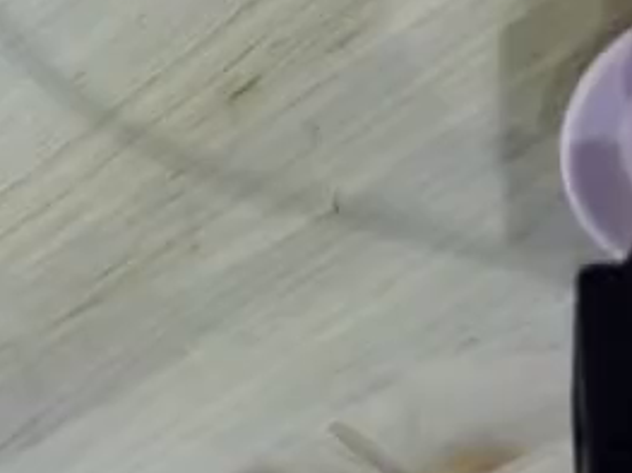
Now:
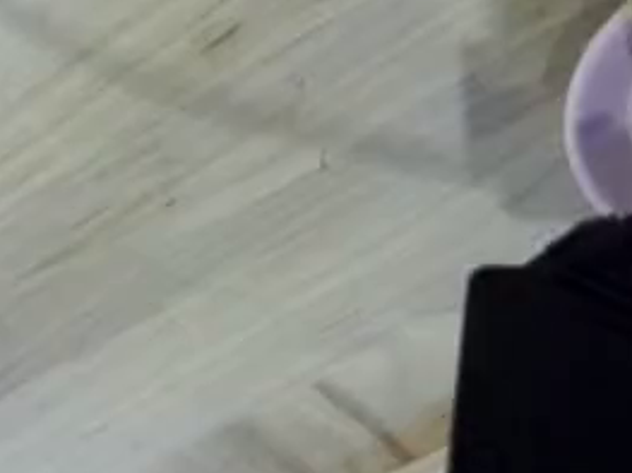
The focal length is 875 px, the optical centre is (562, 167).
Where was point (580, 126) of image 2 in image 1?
[575, 162]
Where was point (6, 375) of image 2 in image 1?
[36, 424]
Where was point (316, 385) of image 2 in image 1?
[331, 427]
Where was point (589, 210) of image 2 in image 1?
[589, 244]
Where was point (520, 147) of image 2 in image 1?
[521, 184]
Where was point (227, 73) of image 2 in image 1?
[248, 121]
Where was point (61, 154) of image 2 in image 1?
[95, 203]
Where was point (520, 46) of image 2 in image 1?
[517, 88]
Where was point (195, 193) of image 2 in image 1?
[218, 237]
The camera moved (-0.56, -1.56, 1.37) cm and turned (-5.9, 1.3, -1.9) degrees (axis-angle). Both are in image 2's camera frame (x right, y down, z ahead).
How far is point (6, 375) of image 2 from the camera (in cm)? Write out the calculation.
In image 1: (36, 424)
Lens distortion: small
With the camera's turn undone = (36, 424) rotated by (5.9, -1.3, 1.9) degrees = (15, 314)
Disparity in y = 314 − 375 = -61 px
Pixels from centre = 314 − 167 = 147 px
Depth = (focal length × move down − pixels from centre × move ahead) ÷ disparity = (875 × (-1.56) − 147 × 1.37) ÷ (-61) = (-1365 − 201.39) ÷ (-61) = -1566.39 ÷ (-61) = 25.7 cm
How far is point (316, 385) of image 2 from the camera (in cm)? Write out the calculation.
In image 1: (331, 427)
Lens distortion: small
With the camera's turn undone = (331, 427) rotated by (5.9, -1.3, 1.9) degrees = (309, 325)
Disparity in y = 325 − 385 = -60 px
Pixels from centre = 325 − 167 = 158 px
Depth = (focal length × move down − pixels from centre × move ahead) ÷ disparity = (875 × (-1.56) − 158 × 1.37) ÷ (-60) = (-1365 − 216.46) ÷ (-60) = -1581.46 ÷ (-60) = 26.4 cm
